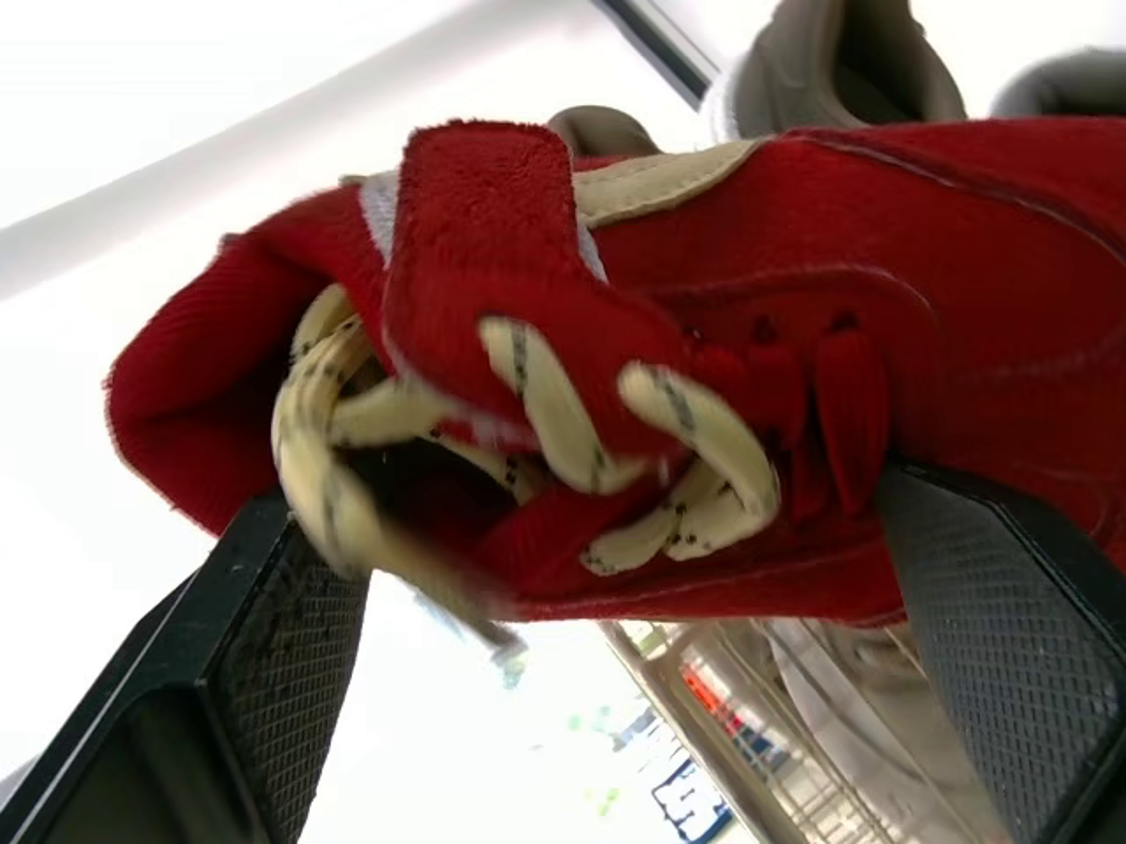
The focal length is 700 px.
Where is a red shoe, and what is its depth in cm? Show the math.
Position in the image: (799, 306)
Edge pixels: (616, 165), (619, 617)
Size in the image = √((619 - 616)² + (617 - 165)²) = 452 px
Actual size ≈ 6.3 cm
Distance from the camera = focal length × actual size / size in the image = 700 × 6.3 / 452 = 9.8 cm
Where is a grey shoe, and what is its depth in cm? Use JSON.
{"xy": [831, 62], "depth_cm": 26.8}
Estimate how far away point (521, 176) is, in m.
0.076
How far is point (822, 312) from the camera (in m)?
0.090
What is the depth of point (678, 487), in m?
0.078
